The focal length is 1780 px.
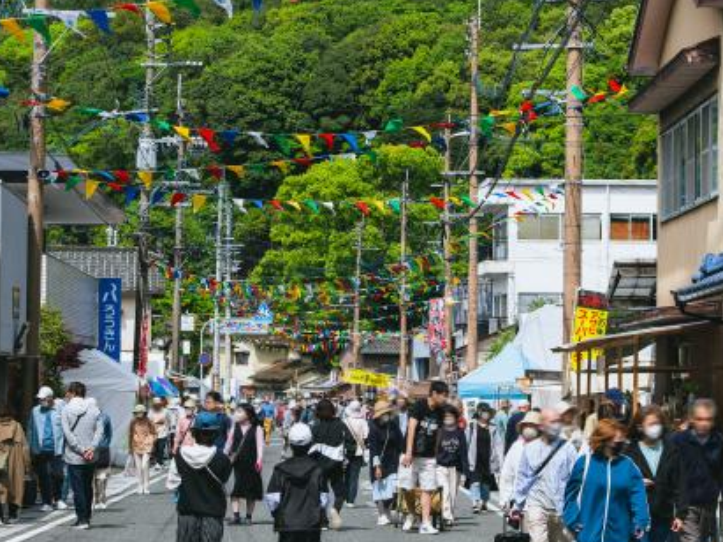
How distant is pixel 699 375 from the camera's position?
27.1m

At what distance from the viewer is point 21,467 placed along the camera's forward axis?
963 inches

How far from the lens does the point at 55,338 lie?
38191 mm

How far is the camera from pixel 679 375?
29820mm

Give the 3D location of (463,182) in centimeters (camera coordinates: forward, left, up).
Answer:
(7393, -423, 369)

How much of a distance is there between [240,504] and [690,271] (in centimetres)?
807

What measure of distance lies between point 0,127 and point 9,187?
2427 cm

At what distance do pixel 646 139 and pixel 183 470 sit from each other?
60657mm

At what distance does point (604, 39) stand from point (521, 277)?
11020 millimetres

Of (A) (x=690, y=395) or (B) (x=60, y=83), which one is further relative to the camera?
(B) (x=60, y=83)

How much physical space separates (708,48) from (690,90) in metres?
2.52

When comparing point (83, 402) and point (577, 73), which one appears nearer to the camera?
point (83, 402)

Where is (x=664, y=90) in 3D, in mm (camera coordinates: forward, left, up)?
(28898, -4904, 2922)

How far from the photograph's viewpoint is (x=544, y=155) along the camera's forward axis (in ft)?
253

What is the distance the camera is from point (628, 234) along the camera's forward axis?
7160 cm

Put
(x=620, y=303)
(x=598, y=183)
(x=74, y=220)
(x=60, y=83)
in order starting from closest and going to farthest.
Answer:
1. (x=620, y=303)
2. (x=74, y=220)
3. (x=60, y=83)
4. (x=598, y=183)

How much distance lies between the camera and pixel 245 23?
3078 inches

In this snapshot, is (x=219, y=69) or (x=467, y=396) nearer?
(x=467, y=396)

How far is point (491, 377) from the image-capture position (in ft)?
129

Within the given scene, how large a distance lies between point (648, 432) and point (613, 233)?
5522cm

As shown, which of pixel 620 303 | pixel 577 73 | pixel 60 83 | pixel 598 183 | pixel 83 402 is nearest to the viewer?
pixel 83 402

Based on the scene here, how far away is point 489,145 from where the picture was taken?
72380 millimetres

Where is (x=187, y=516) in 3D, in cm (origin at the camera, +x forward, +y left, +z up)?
(1322, 130, -182)
